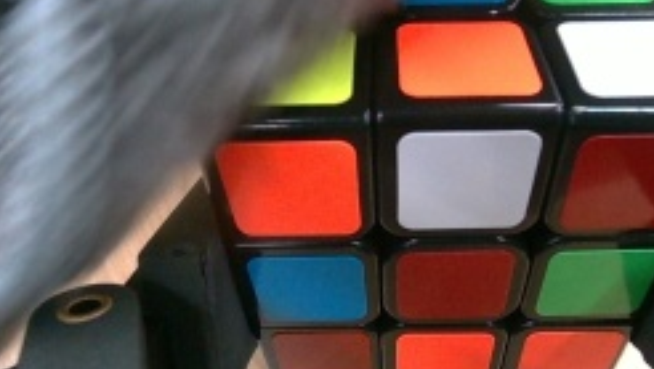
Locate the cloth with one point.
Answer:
(25,107)

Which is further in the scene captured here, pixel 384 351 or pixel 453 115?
pixel 384 351

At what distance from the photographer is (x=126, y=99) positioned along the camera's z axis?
7.5 centimetres

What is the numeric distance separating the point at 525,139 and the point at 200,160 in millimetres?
38

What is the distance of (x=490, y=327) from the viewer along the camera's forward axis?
85 millimetres

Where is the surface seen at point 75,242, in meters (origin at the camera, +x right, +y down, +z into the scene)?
(-0.032, 0.007, 0.078)

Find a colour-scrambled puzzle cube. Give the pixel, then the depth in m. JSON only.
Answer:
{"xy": [469, 171], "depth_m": 0.066}

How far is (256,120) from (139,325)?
25mm

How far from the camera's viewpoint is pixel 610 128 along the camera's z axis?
0.198 feet

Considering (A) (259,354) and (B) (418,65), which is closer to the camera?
(B) (418,65)

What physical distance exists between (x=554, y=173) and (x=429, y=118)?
17 mm

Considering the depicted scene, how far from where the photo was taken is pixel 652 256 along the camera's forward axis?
2.86 inches

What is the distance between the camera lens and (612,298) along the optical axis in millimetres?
79

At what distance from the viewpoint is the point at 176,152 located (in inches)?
2.78

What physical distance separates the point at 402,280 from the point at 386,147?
0.02 m

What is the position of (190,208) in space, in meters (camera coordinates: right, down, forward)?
(-0.018, 0.003, 0.081)

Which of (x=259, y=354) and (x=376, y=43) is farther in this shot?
(x=259, y=354)

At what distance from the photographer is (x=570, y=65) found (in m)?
0.07

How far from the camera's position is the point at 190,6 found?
2.54 inches
